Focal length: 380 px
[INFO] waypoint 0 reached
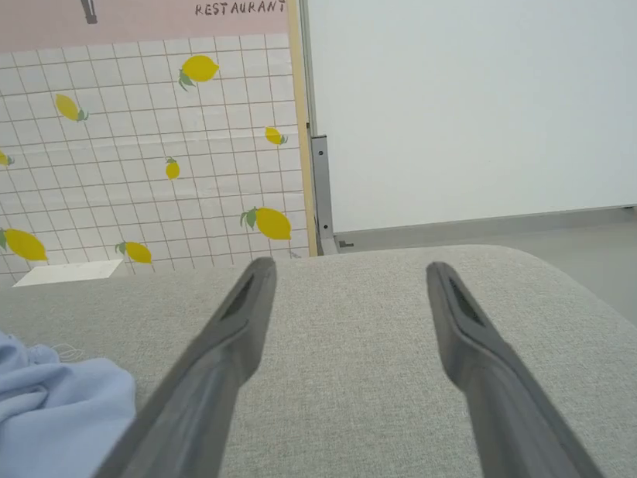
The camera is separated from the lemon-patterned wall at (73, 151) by 84 centimeters.
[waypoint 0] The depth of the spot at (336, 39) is 91 centimeters.
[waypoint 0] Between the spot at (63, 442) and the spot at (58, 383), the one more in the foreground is the spot at (63, 442).
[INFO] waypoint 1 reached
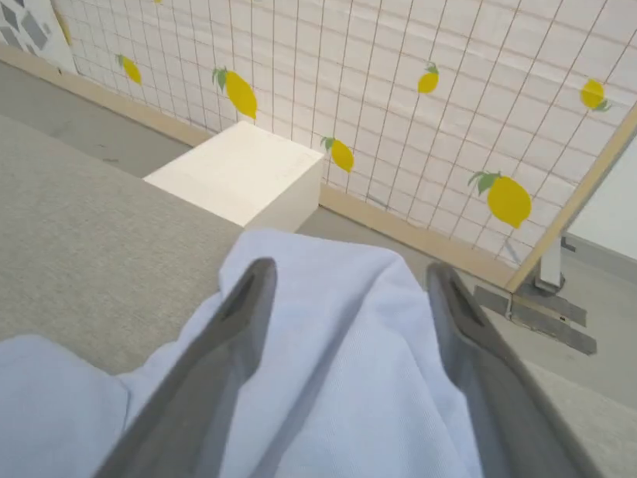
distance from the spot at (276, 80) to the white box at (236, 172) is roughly 20 centimeters
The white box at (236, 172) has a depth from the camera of 75 centimeters.
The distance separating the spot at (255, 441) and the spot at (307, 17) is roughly 68 centimeters.
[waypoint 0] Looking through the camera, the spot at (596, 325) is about 33 centimeters away.
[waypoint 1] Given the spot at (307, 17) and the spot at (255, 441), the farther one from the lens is the spot at (307, 17).
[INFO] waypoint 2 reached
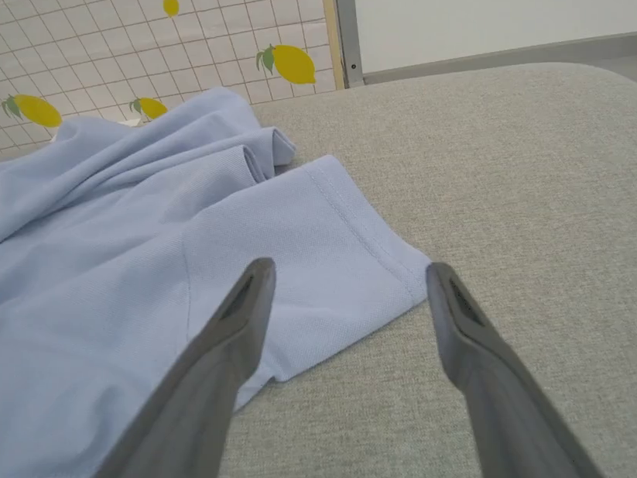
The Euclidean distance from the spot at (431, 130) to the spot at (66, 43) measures 82 centimeters.
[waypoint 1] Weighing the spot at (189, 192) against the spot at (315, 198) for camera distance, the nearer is the spot at (189, 192).
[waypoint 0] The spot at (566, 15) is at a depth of 90 centimeters.
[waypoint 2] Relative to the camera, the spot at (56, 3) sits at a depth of 72 centimeters.
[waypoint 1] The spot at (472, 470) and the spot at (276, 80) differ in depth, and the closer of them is the spot at (472, 470).
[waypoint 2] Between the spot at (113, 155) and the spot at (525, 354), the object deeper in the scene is the spot at (113, 155).
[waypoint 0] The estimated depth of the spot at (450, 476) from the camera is 21 centimeters.
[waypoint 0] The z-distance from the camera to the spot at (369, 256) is 44 centimeters.
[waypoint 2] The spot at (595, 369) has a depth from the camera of 16 centimeters.
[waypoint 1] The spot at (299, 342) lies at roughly 22 centimeters from the camera.
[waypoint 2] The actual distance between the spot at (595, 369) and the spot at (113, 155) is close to 31 centimeters.
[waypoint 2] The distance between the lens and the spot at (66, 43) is 77 centimeters.
